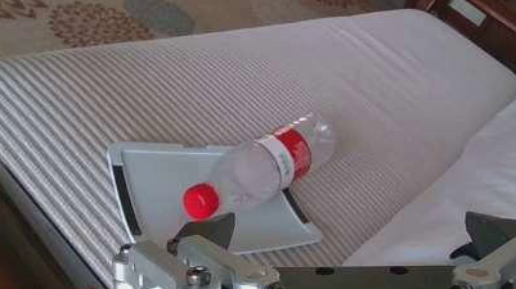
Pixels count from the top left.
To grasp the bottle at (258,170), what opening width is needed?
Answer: Close to 2.4 in.
